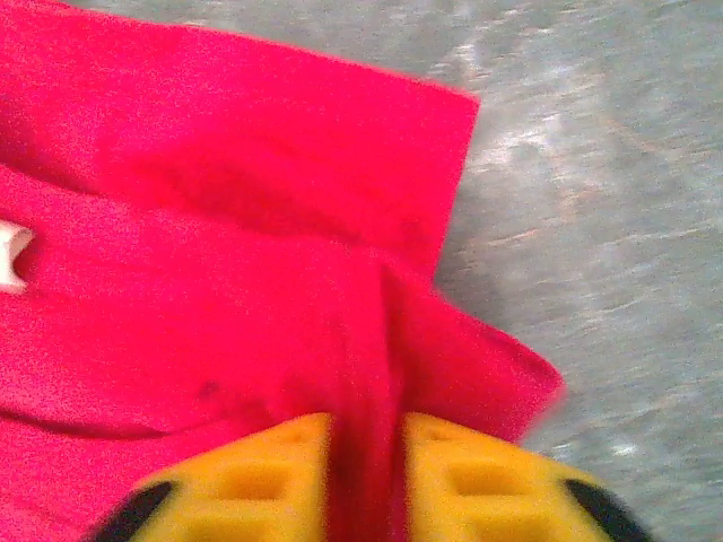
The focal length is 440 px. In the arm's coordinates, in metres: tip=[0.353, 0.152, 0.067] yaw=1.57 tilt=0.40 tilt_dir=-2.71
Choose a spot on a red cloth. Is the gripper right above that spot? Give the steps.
Red cloth: at (234, 198)
Spot straight below the gripper: (371, 423)
Gap right in the image ~ -0.042 m
Gap up in the image ~ 0.051 m
Image right, in the arm's axes = (cos(yaw), sin(yaw)) = (cos(1.57), sin(1.57)) = (0.001, 1.000)
Image up, in the arm's axes = (-sin(yaw), cos(yaw)) = (-1.000, 0.001)
Move = gap right * image right + gap up * image up = -0.042 * (0.001, 1.000) + 0.051 * (-1.000, 0.001) = (-0.051, -0.042) m
Target = tip + move = (0.353, 0.152) + (-0.051, -0.042) = (0.302, 0.110) m
Distance to move = sqrt((-0.051)**2 + (-0.042)**2) = 0.066 m
Lined up (within 0.02 m)? 0.066 >= 0.02, so no
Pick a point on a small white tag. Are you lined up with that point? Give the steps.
Small white tag: at (16, 236)
Spot straight below the gripper: (371, 423)
Gap right in the image ~ -0.097 m
Gap up in the image ~ 0.041 m
Image right, in the arm's axes = (cos(yaw), sin(yaw)) = (cos(1.57), sin(1.57)) = (0.001, 1.000)
Image up, in the arm's axes = (-sin(yaw), cos(yaw)) = (-1.000, 0.001)
Move = gap right * image right + gap up * image up = -0.097 * (0.001, 1.000) + 0.041 * (-1.000, 0.001) = (-0.041, -0.097) m
Target = tip + move = (0.353, 0.152) + (-0.041, -0.097) = (0.312, 0.055) m
Distance to move = sqrt((-0.041)**2 + (-0.097)**2) = 0.105 m
Lined up (within 0.02 m)? 0.105 >= 0.02, so no
